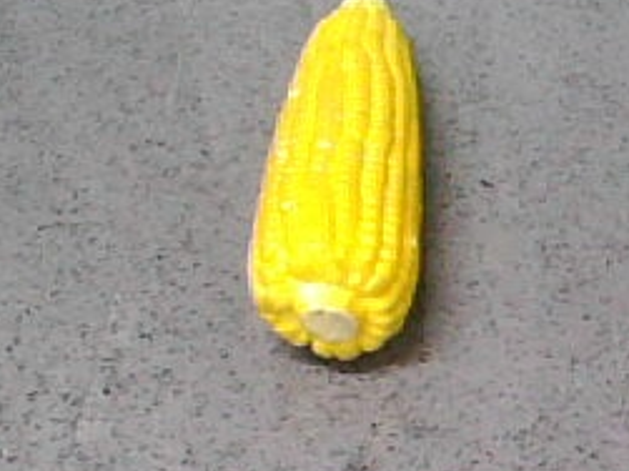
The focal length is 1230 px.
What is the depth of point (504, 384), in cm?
38.0
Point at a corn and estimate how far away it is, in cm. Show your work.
Location: (334, 256)
Endpoints: (270, 165), (419, 184)
Size in pixels = sqrt((419 - 270)^2 + (184 - 165)^2) = 150 px
True size ≈ 4.7 cm
Depth = focal length * true size / size in pixels = 1230 * 4.7 / 150 = 38.5 cm
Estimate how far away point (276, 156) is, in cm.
39.3
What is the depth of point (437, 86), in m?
0.488
